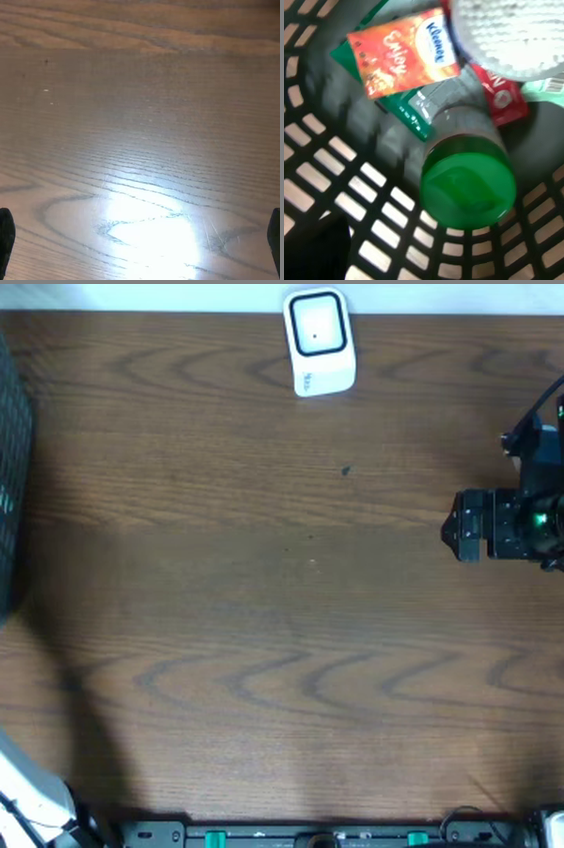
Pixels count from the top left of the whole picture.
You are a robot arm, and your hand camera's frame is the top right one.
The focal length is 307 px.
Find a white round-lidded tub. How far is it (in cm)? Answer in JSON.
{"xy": [525, 11], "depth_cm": 16.6}
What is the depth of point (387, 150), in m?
0.294
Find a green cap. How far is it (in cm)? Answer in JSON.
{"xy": [466, 187], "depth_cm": 20.7}
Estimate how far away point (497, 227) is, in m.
0.282
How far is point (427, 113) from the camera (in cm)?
27.3
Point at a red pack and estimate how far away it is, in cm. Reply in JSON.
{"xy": [502, 96], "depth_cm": 25.2}
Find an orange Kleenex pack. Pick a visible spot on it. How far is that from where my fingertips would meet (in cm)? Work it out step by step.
Where the fingertips would meet: at (463, 228), depth ≈ 9.5 cm
Orange Kleenex pack: at (403, 49), depth ≈ 22.4 cm
Ahead = object depth - fingertip depth = 22.4 - 9.5 = 12.9 cm
Right of the fingertips ≈ -4.5 cm
Down from the fingertips ≈ -8.6 cm
Distance = √(ahead² + right² + down²) = √(12.9² + (-4.5)² + (-8.6)²) = 16.1 cm
